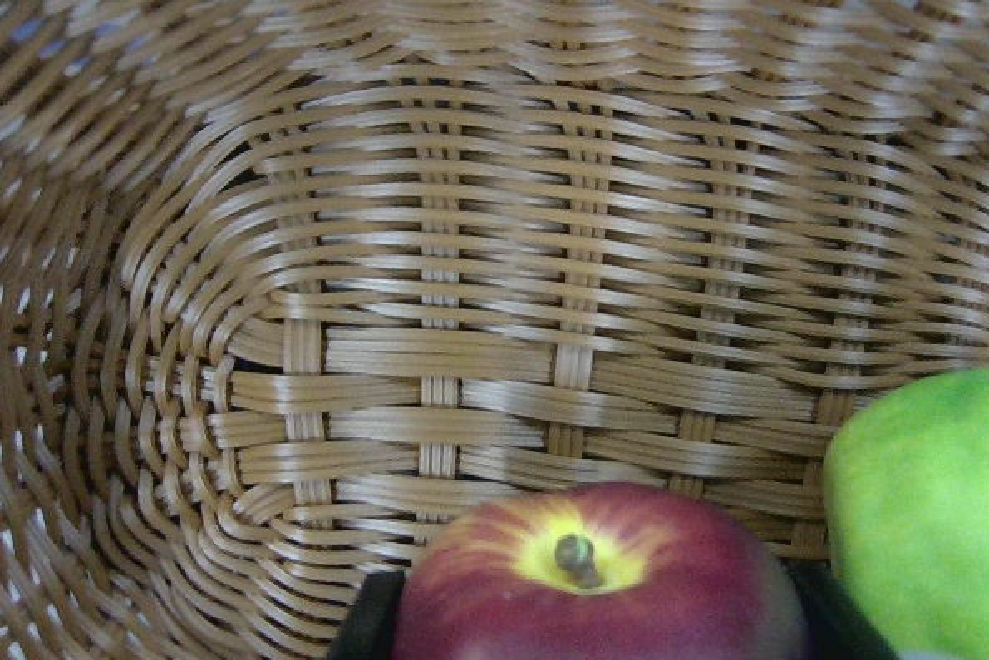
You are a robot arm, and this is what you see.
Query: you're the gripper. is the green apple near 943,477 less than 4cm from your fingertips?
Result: No.
